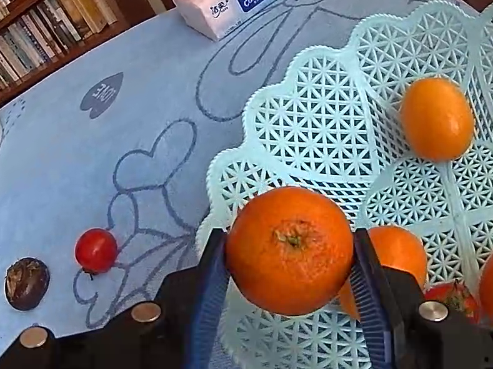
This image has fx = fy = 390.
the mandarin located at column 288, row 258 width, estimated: 3.6 centimetres
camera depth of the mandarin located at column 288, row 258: 9.9 centimetres
